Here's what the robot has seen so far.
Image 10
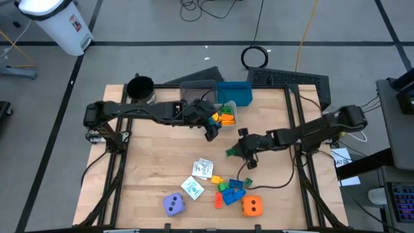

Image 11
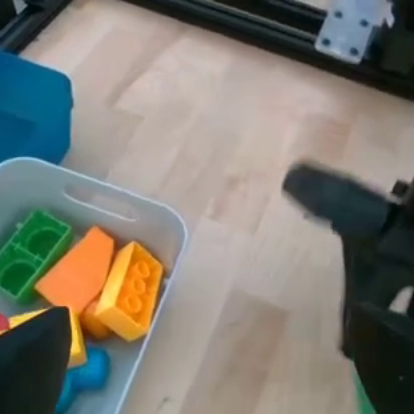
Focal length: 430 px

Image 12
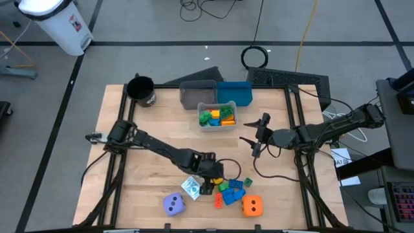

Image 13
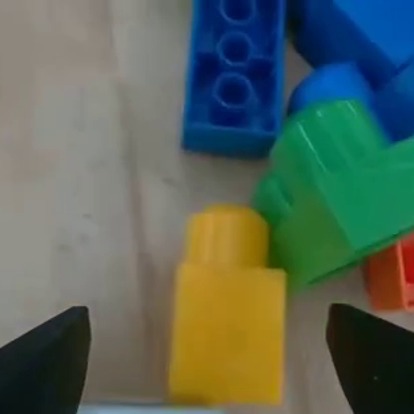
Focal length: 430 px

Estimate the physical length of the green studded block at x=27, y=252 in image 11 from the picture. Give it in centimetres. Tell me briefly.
Estimated 6.3cm.
